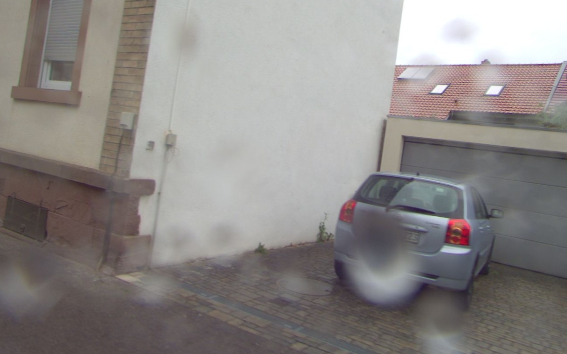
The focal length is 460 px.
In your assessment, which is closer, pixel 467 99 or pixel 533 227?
pixel 533 227

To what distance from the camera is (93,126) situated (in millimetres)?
5369

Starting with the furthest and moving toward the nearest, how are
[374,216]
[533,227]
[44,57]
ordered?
[533,227] → [44,57] → [374,216]

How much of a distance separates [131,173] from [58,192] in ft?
4.16

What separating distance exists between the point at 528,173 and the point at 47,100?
8144 mm

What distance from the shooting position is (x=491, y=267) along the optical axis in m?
7.98

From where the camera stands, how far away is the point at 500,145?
346 inches

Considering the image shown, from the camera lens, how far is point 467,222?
5034mm

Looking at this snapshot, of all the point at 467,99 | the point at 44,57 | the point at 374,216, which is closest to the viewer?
the point at 374,216

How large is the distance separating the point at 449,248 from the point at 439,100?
1091 inches

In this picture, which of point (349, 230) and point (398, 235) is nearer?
point (398, 235)

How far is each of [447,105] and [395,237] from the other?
1060 inches

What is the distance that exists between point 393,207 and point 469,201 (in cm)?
83

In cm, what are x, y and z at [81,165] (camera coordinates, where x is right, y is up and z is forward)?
(-229, 13, 537)

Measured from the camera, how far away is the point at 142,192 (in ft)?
16.3

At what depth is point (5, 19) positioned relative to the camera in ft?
21.6

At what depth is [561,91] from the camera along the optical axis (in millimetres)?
27079

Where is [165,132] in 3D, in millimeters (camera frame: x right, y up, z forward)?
(-1300, 483, 5166)

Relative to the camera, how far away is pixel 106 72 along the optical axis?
205 inches

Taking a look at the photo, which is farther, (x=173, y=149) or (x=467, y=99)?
(x=467, y=99)

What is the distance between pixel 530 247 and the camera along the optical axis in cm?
860

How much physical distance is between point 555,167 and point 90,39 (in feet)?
26.3

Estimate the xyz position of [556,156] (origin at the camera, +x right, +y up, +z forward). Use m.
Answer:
(5.08, 0.38, 8.37)
